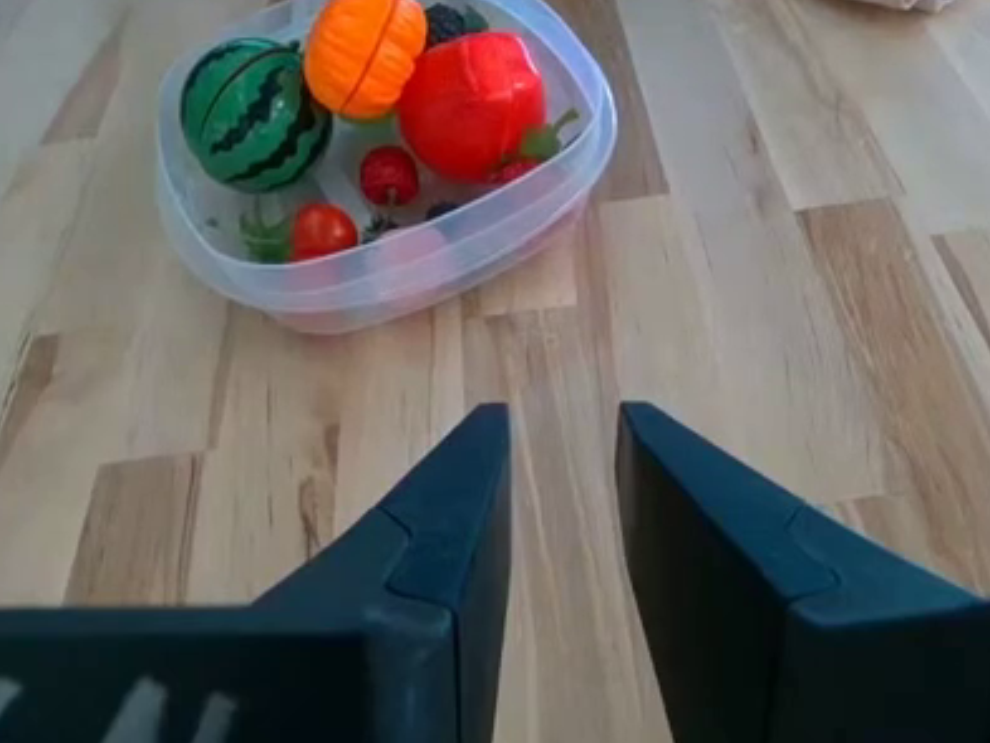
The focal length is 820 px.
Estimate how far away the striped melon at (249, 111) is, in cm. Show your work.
True size ≈ 5.7 cm
Edge pixels: (221, 47), (283, 184)
Apparent size = √((283 - 221)² + (184 - 47)²) = 150 px
Distance = focal length · true size / apparent size = 820 · 5.7 / 150 = 31.2 cm
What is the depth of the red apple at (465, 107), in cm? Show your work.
True size ≈ 5.6 cm
Edge pixels: (410, 150), (530, 57)
Apparent size = √((530 - 410)² + (150 - 57)²) = 152 px
Distance = focal length · true size / apparent size = 820 · 5.6 / 152 = 30.2 cm
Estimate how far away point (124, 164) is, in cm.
38.1
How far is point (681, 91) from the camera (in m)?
0.36
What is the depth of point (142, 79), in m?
0.43
